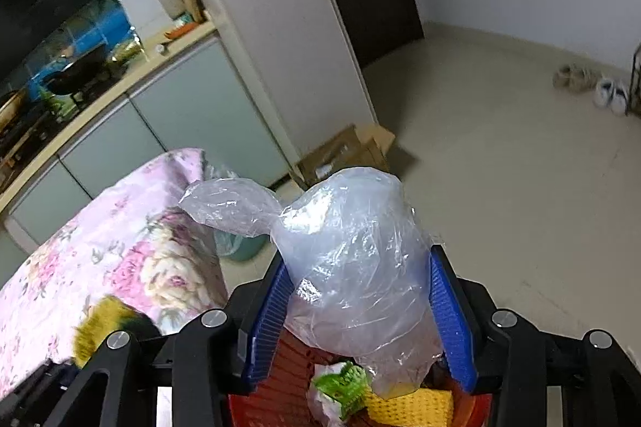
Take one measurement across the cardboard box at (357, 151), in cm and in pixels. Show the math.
Actual span ~ 32.4 cm
Opposite edges: (297, 164), (392, 144)
Apparent span = sqrt((392 - 297)**2 + (164 - 144)**2) = 97 px
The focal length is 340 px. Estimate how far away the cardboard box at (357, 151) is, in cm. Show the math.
Depth = focal length * actual span / apparent span = 340 * 32.4 / 97 = 113.6 cm
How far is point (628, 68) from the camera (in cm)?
117.4
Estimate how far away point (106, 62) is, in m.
1.038
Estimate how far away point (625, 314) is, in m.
0.628
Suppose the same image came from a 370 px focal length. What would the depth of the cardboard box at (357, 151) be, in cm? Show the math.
Depth = focal length * actual span / apparent span = 370 * 32.4 / 97 = 123.6 cm
